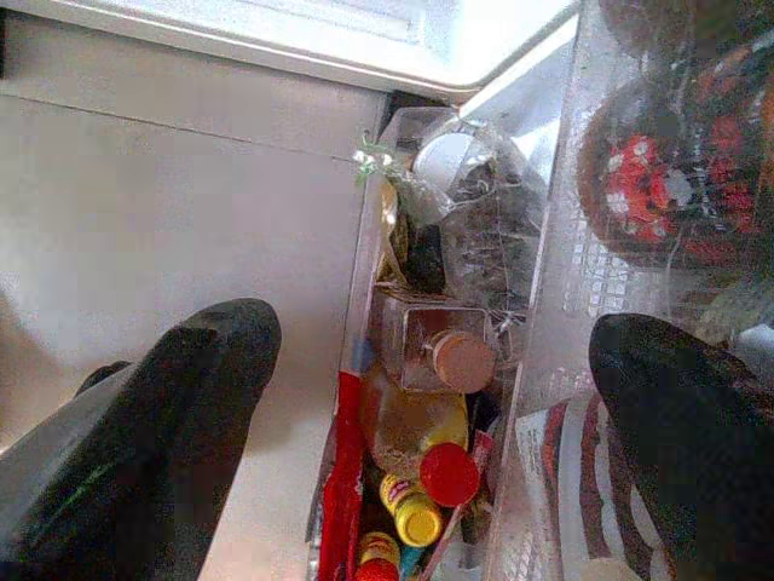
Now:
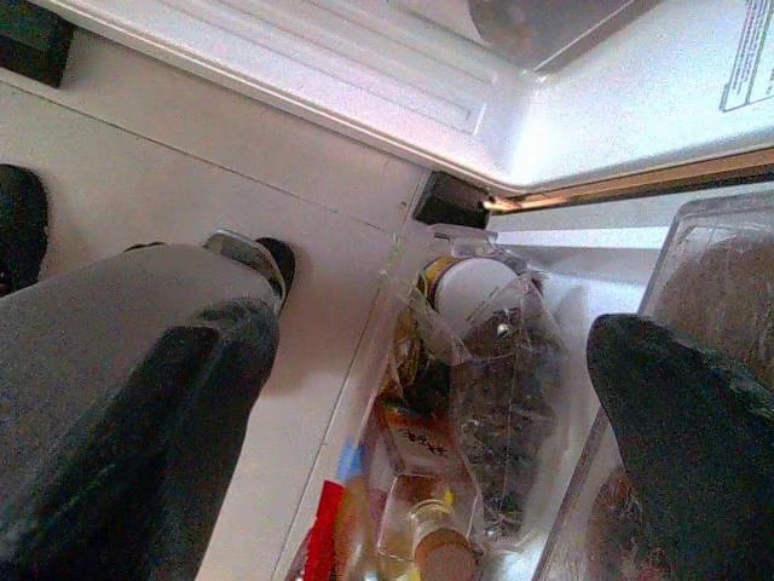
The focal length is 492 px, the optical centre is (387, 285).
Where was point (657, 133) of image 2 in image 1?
out of view
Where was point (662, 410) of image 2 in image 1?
on the gripper
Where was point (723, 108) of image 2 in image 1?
out of view
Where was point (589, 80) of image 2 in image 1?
out of view
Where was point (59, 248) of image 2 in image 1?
out of view
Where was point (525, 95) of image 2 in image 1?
out of view
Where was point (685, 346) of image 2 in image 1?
on the gripper
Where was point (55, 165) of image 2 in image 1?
out of view
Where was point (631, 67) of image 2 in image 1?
out of view
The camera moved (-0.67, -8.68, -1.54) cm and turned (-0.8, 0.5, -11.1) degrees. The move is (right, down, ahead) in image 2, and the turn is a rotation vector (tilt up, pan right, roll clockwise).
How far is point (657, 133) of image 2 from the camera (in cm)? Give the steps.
In image 1: out of view, so can't triangulate
Estimated depth: about 23.8 cm
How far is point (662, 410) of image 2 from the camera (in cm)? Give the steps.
In image 1: it moves with the camera, so can't triangulate
Estimated depth: about 8.0 cm
